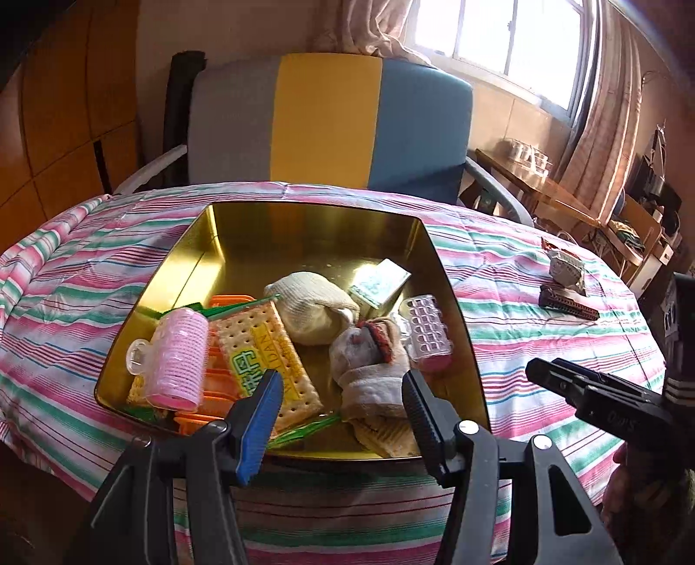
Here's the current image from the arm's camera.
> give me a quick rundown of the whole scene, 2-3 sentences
A shiny gold tray sits on a bed or table covered in striped pink, green and white fabric, holding a packet of crackers, a pink hair roller, bundled socks or cloth and a few other small items. Black gripper fingers reach in from the bottom edge, and another black gripper is at the right. Behind are a grey, yellow and blue backrest, a bright window with curtains and a cluttered wooden desk.
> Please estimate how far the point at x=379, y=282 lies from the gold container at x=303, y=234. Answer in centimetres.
14.2
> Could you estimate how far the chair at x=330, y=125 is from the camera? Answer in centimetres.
79.8
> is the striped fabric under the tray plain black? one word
No
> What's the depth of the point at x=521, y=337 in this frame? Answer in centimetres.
26.3
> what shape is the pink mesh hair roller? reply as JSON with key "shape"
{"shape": "cylinder"}
